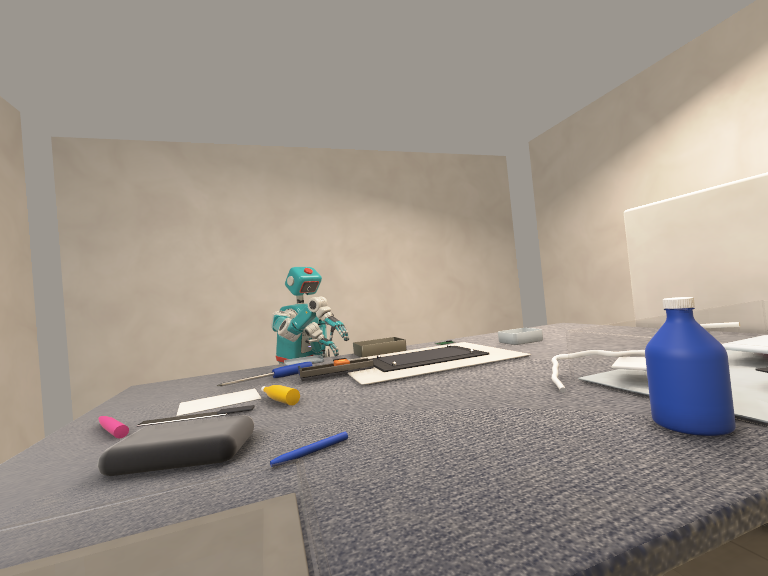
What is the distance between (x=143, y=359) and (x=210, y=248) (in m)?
0.985

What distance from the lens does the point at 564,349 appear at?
1.368 metres

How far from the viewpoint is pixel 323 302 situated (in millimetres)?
1408

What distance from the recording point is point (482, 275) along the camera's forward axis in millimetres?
3728

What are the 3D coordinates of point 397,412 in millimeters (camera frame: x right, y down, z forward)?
(31, 288, 826)

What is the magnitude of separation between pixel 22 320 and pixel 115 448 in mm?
2256

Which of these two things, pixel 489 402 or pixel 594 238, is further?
pixel 594 238

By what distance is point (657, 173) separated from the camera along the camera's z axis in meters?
2.454

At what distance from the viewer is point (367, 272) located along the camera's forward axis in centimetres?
333.1

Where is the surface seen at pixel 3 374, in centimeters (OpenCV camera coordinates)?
(-207.1, 47.1, 194.0)

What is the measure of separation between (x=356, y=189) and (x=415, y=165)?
0.675 m

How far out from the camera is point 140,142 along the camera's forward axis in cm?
279.2

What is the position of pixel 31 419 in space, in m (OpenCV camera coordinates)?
(-2.109, 0.787, 2.132)

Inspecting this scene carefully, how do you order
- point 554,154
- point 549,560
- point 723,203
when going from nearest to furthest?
point 549,560 → point 723,203 → point 554,154

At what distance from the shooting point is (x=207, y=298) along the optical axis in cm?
289.0

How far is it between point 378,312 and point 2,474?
2.750 metres

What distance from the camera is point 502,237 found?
12.567ft

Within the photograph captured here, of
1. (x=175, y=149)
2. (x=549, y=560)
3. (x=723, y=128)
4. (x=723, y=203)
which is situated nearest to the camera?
(x=549, y=560)

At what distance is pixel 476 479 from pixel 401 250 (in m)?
3.011

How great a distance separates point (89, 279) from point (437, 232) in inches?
115.07

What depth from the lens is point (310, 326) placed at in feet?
5.771

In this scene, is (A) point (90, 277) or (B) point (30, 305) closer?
(B) point (30, 305)

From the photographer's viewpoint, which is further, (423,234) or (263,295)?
(423,234)
